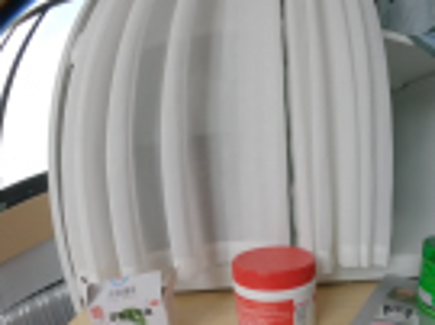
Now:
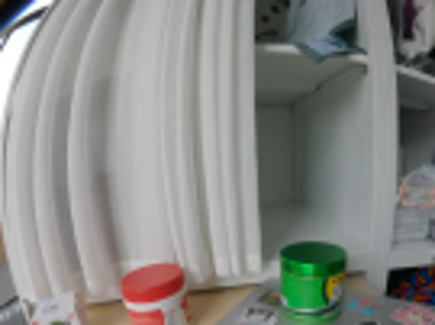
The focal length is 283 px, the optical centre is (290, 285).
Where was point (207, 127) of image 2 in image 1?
[343, 97]
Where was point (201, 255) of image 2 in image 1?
[330, 241]
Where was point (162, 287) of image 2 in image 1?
[297, 273]
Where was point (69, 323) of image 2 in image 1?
[149, 312]
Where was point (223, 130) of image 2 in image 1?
[361, 104]
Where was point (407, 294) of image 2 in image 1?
out of view
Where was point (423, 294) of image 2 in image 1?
out of view
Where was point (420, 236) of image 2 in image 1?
out of view
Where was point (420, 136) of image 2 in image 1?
out of view
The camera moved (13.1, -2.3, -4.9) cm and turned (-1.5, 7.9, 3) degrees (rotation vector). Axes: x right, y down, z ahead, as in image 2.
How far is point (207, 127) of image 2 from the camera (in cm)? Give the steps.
Same point in image 1: (343, 97)
Lens distortion: too large to triangulate
Depth by eye ≈ 34.3 cm
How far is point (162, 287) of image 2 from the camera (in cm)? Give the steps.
Same point in image 1: (297, 273)
Lens distortion: too large to triangulate
Depth by eye ≈ 33.8 cm
